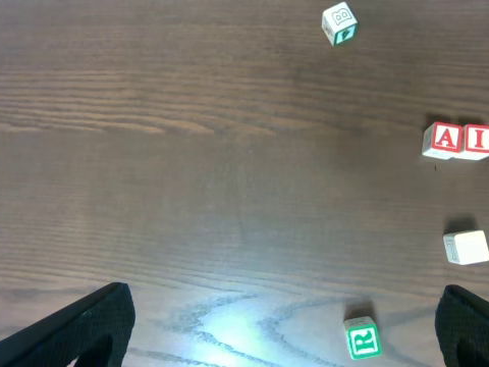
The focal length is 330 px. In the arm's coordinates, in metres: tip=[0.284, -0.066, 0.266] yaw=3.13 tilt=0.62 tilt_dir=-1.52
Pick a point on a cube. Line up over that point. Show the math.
Cube: at (364, 343)
Spot straight below the gripper: (290, 255)
Offset right in the picture ≈ 0.072 m
Offset up in the picture ≈ -0.080 m
Picture right, in the arm's axes = (cos(yaw), sin(yaw)) = (cos(3.13), sin(3.13)) = (-1.000, 0.012)
Picture up, in the arm's axes = (-sin(yaw), cos(yaw)) = (-0.012, -1.000)
Move = offset right · picture right + offset up · picture up = 0.072 · (-1.000, 0.012) + (-0.080) · (-0.012, -1.000) = (-0.071, 0.081) m
New position = tip + move = (0.284, -0.066) + (-0.071, 0.081) = (0.213, 0.015) m
Length of the move = √((-0.071)² + 0.081²) = 0.108 m
Lined up already (within 0.02 m)? 0.108 ≥ 0.02, so no
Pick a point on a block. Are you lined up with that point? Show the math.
Block: at (466, 244)
Spot straight below the gripper: (290, 255)
Offset right in the picture ≈ 0.175 m
Offset up in the picture ≈ 0.015 m
Picture right, in the arm's axes = (cos(yaw), sin(yaw)) = (cos(3.13), sin(3.13)) = (-1.000, 0.012)
Picture up, in the arm's axes = (-sin(yaw), cos(yaw)) = (-0.012, -1.000)
Move = offset right · picture right + offset up · picture up = 0.175 · (-1.000, 0.012) + 0.015 · (-0.012, -1.000) = (-0.175, -0.013) m
New position = tip + move = (0.284, -0.066) + (-0.175, -0.013) = (0.109, -0.079) m
Length of the move = √((-0.175)² + (-0.013)²) = 0.175 m
Lined up (within 0.02 m)? 0.175 ≥ 0.02, so no
